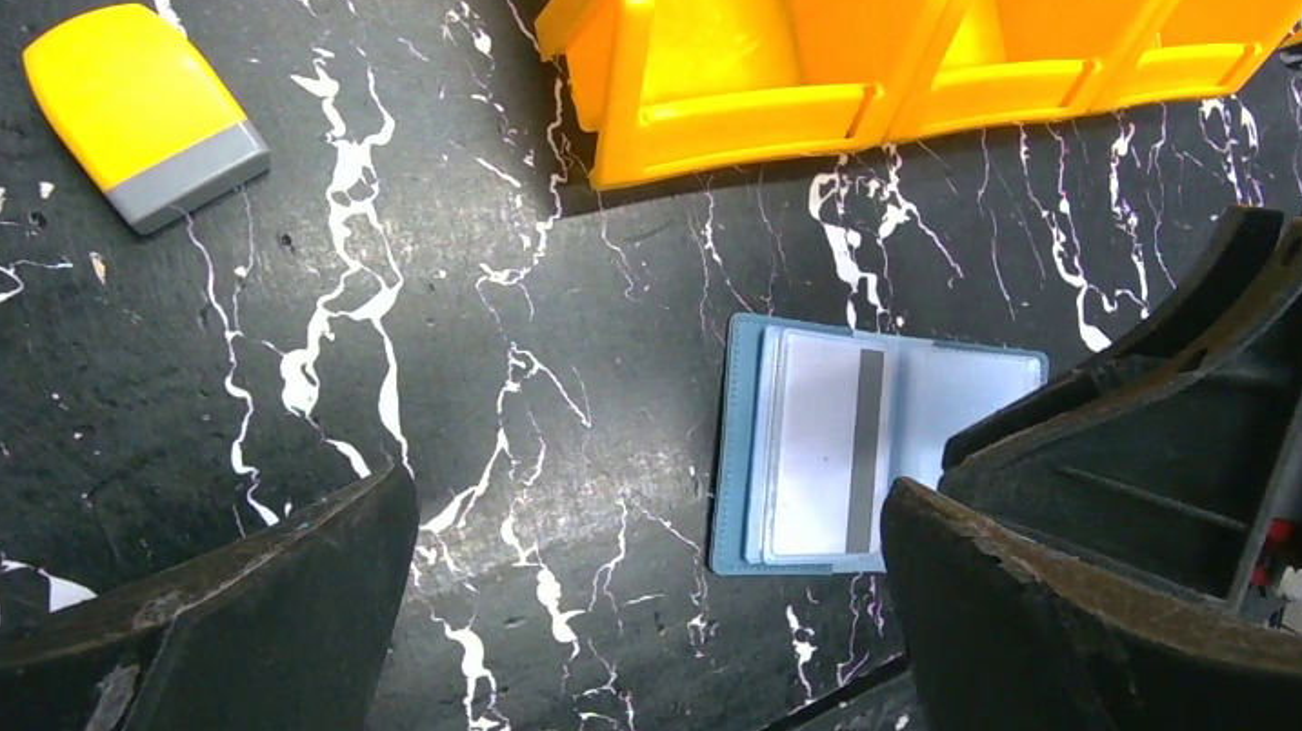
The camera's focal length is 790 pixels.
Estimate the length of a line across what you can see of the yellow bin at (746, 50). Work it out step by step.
Real size ≈ 12.4 cm
Edges: (568, 66), (919, 66)
Apparent size = 919 - 568 = 351 px
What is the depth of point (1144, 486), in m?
0.216
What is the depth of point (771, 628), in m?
0.324
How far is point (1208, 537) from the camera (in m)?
0.209
